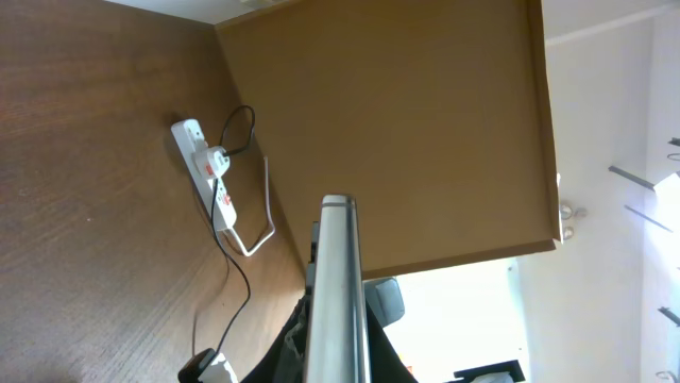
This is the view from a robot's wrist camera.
What's the camera depth reading for the surface at [482, 287], in centimeters? Answer in a sentence.
Looking through the camera, the surface at [482, 287] is about 310.0 centimetres away.
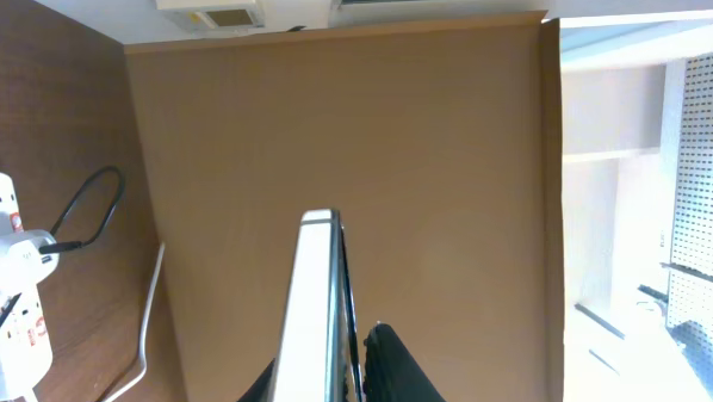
What's the camera depth reading for the surface at [638, 189], in centimeters? Answer in a sentence.
Looking through the camera, the surface at [638, 189] is about 236.7 centimetres away.
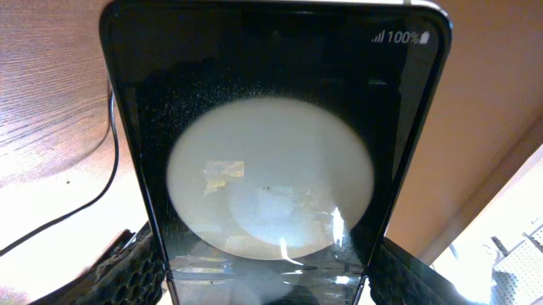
What's the camera depth reading for the surface at [377, 196], in centimeters? Answer in a sentence.
Looking through the camera, the surface at [377, 196] is about 7.8 centimetres away.
